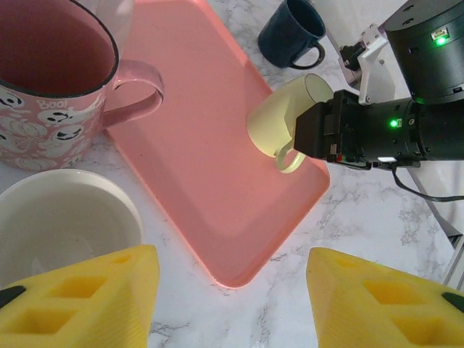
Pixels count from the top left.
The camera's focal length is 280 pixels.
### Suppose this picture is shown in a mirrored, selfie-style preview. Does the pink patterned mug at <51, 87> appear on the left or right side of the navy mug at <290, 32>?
right

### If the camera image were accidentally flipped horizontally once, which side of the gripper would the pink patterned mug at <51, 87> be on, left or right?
right

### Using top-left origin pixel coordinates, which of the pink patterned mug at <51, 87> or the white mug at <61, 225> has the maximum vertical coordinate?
the white mug

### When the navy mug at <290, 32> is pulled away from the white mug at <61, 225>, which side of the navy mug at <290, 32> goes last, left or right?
left

